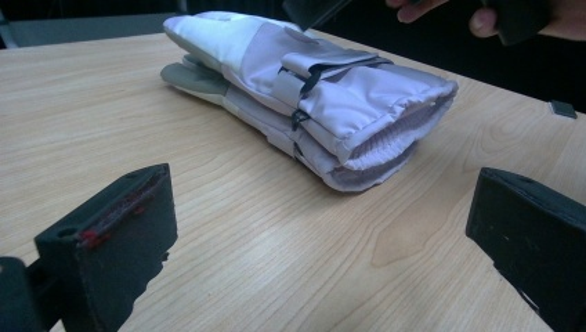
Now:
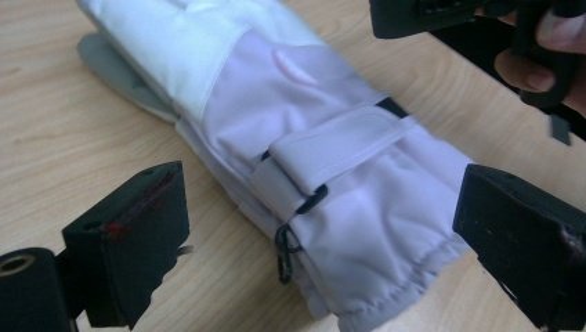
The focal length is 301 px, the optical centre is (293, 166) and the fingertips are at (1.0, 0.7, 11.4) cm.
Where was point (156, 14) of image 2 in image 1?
[212, 24]
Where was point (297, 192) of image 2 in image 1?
[300, 79]
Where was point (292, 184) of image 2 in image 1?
[297, 77]
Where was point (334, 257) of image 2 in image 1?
[329, 106]
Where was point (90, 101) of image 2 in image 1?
[166, 101]
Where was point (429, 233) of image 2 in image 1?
[397, 95]
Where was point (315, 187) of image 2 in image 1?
[309, 66]
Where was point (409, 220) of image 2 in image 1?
[384, 93]
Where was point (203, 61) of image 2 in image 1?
[240, 38]
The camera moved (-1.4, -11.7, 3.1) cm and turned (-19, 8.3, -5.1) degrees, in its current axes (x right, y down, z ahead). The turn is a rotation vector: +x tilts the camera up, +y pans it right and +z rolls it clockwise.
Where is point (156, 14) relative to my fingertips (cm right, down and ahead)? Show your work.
In image 1: (212, 24)
Lens distortion: small
Without the rotation = (212, 24) rotated by (19, -8.3, 5.1) degrees = (155, -155)
Disparity in y = -155 - 14 = -169 px
Pixels from centre = -155 - 166 = -321 px
Depth = (focal length · move down - pixels from centre · move ahead) / disparity = (301 · (-11.7) - (-321) · 3.1) / (-169) = (-3521.7 - (-995.1)) / (-169) = -2526.6 / (-169) = 15.0 cm
Right of the camera = (x - centre x) · depth / focal length = (156 - 293) · 15.0 / 301 = -6.8 cm
Down from the camera = (y - centre y) · depth / focal length = (14 - 166) · 15.0 / 301 = -7.6 cm
From the fingertips = (right, down, depth) - fingertips = (-6.8, -7.6, 15.0) - (1.0, 0.7, 11.4) = (-7.8, -8.3, 3.6) cm
Would the fingertips close on that exact spot? no
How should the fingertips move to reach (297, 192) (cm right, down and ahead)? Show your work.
In image 1: (300, 79)
Lens distortion: small
Without the rotation = (300, 79) rotated by (19, -8.3, 5.1) degrees = (267, -48)
Disparity in y = -48 - 192 = -240 px
Pixels from centre = -48 - 166 = -214 px
Depth = (focal length · move down - pixels from centre · move ahead) / disparity = (301 · (-11.7) - (-214) · 3.1) / (-240) = (-3521.7 - (-663.4)) / (-240) = -2858.3 / (-240) = 11.9 cm
Right of the camera = (x - centre x) · depth / focal length = (297 - 293) · 11.9 / 301 = 0.2 cm
Down from the camera = (y - centre y) · depth / focal length = (192 - 166) · 11.9 / 301 = 1.0 cm
From the fingertips = (right, down, depth) - fingertips = (0.2, 1.0, 11.9) - (1.0, 0.7, 11.4) = (-0.8, 0.3, 0.5) cm
Would the fingertips close on that exact spot? yes
